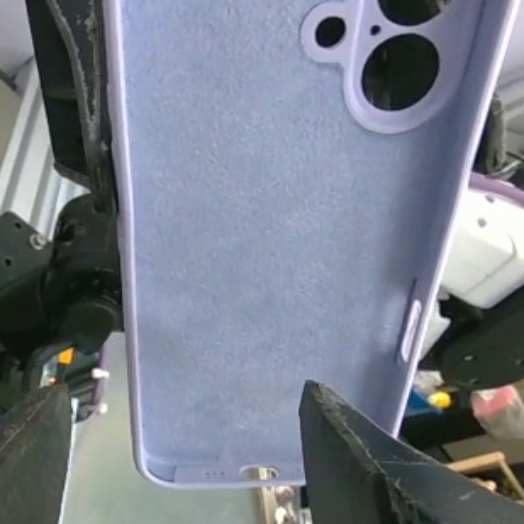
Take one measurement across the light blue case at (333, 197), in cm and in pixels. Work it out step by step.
True size ≈ 7.3 cm
Opposite edges: (121, 197), (458, 197)
Size in the image = 458 − 121 = 337 px
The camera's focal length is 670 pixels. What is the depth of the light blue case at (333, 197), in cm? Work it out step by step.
Depth = focal length × true size ÷ size in the image = 670 × 7.3 ÷ 337 = 14.5 cm
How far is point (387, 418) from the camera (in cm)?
17.6
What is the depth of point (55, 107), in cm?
20.2
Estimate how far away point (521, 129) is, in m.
0.849
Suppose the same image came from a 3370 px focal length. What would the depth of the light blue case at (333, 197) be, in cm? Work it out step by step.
Depth = focal length × true size ÷ size in the image = 3370 × 7.3 ÷ 337 = 73.0 cm
